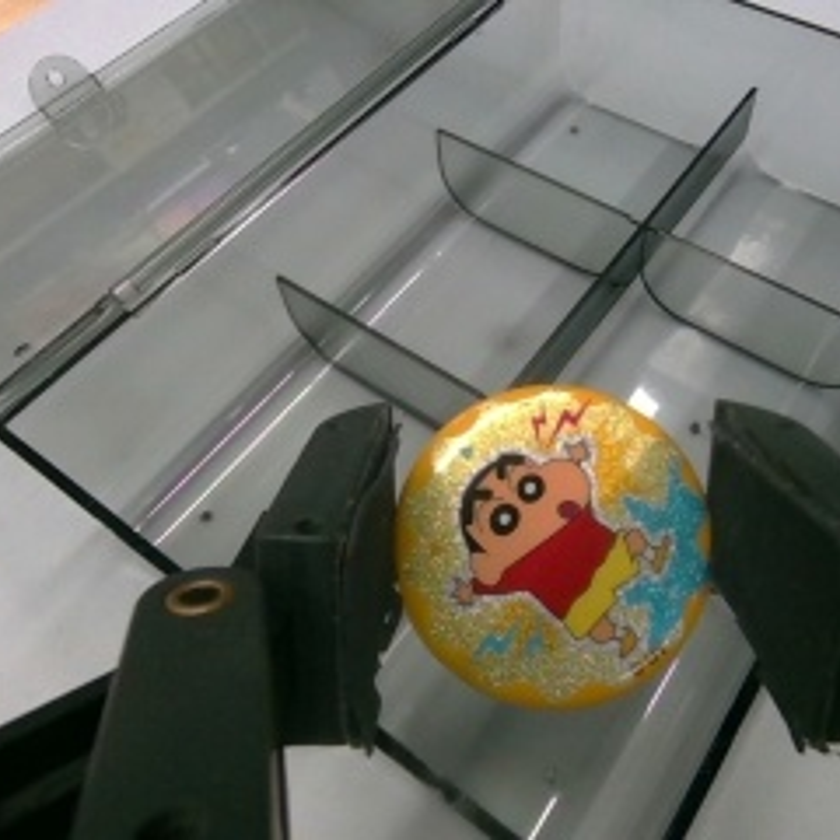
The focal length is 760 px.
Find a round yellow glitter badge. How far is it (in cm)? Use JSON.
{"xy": [551, 519], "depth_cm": 8.8}
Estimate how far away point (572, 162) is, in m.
0.22
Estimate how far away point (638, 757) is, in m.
0.14
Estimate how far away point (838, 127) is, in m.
0.19
